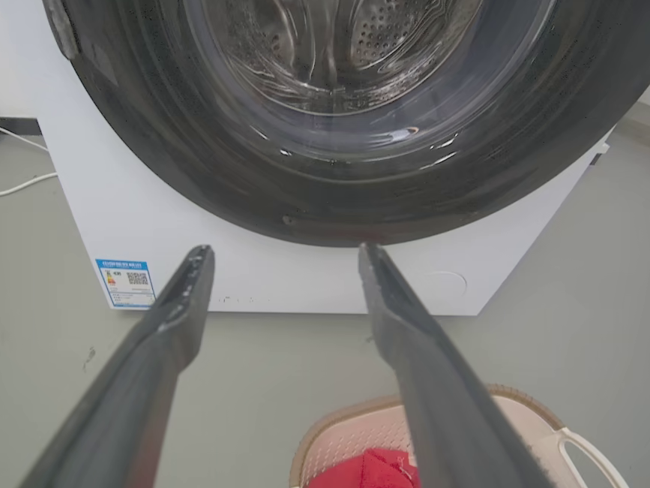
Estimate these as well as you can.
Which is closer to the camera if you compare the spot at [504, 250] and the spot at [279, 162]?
the spot at [279, 162]

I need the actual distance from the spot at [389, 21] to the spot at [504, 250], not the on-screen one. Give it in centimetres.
35.0 centimeters

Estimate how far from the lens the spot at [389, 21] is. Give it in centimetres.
37.4 centimeters

